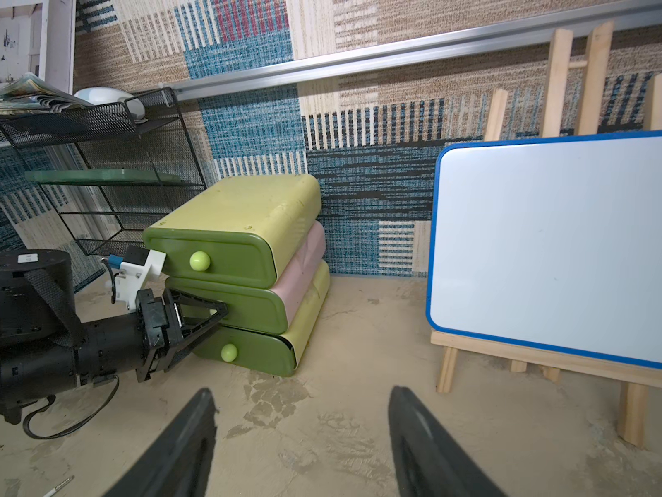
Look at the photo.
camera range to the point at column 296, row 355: 16.0 inches
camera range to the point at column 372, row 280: 24.0 inches
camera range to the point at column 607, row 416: 14.1 inches
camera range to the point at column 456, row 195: 13.6 inches
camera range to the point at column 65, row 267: 8.9 inches
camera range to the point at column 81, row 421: 14.8 inches
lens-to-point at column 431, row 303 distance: 14.4 inches
